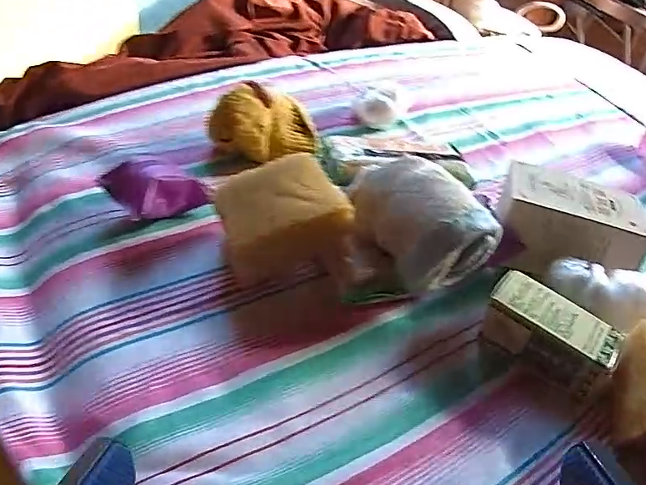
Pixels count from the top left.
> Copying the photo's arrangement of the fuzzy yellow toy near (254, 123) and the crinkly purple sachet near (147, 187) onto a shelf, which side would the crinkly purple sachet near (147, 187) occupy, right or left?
left
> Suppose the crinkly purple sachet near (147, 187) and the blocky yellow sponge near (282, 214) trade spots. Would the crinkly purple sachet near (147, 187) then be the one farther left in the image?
no
